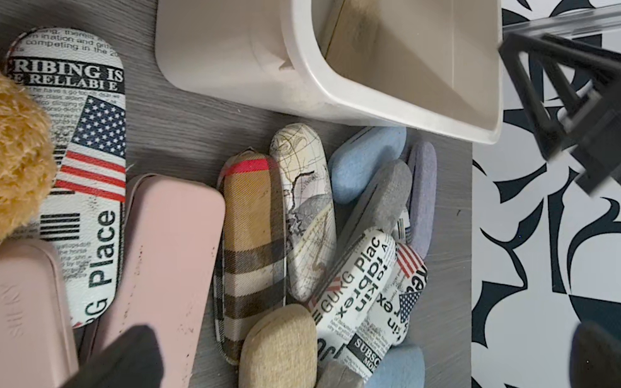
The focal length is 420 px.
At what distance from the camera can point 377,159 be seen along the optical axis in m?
0.495

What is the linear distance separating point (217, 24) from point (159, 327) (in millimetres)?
191

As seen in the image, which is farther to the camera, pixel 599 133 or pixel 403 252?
pixel 403 252

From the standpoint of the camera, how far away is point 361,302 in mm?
430

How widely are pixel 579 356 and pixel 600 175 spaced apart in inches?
7.30

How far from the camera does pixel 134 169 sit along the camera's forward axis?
322 millimetres

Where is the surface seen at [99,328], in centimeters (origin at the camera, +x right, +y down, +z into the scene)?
(-12.5, 7.2, 28.9)

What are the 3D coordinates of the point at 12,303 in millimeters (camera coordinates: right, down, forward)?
(-140, 46, 230)

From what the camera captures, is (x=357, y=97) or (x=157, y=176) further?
(x=157, y=176)

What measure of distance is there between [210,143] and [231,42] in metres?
0.129

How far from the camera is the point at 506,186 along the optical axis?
86.3cm

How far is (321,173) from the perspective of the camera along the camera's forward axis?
0.416m

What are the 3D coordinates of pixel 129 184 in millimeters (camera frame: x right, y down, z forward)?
(-123, -9, 310)

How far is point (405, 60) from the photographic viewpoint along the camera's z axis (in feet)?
1.534

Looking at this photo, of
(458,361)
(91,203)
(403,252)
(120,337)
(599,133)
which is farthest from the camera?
(458,361)

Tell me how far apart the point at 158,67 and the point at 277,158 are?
12.2 centimetres

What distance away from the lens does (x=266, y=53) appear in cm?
22.9

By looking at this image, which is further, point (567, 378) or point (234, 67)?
point (567, 378)

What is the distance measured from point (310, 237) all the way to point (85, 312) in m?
0.196

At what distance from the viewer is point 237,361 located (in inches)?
14.59

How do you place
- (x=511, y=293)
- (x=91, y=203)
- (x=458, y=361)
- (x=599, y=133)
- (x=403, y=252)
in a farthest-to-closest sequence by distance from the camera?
(x=511, y=293) > (x=458, y=361) > (x=403, y=252) > (x=91, y=203) > (x=599, y=133)

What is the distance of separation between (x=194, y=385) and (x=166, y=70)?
0.232 metres

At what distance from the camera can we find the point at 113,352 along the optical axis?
3.67 inches
